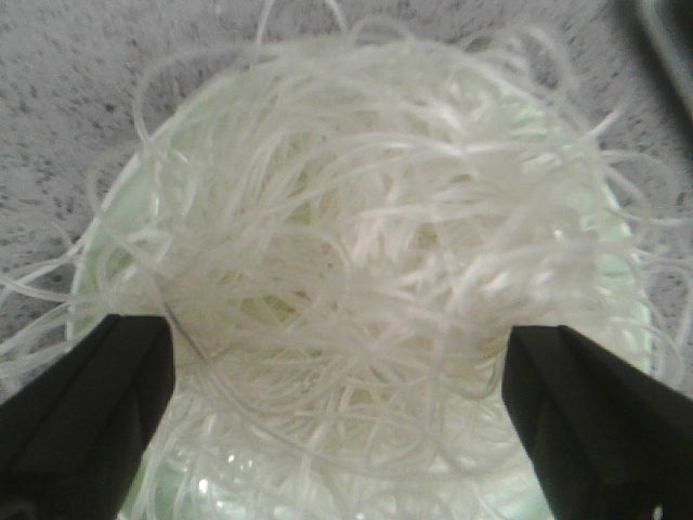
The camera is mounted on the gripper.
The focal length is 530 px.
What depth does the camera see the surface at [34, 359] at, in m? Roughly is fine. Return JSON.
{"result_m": 0.17}
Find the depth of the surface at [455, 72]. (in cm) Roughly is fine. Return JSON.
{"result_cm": 16}
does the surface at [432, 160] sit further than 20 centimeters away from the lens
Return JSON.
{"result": false}
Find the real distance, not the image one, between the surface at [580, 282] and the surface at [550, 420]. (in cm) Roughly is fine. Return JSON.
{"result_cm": 7}
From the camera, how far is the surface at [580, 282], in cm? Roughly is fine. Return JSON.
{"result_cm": 14}
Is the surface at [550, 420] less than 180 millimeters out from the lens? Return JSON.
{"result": true}
